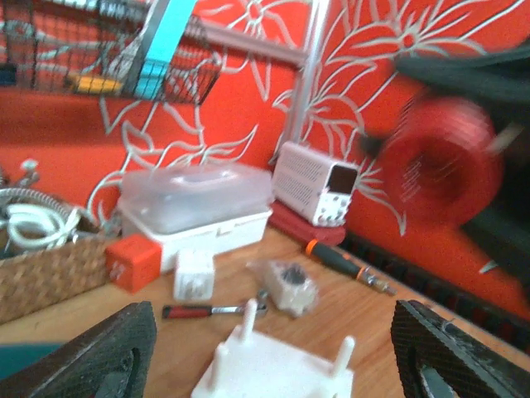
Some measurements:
Query: How far is the orange cube from the end effector fingertips? (in cm)
Result: about 41.1 centimetres
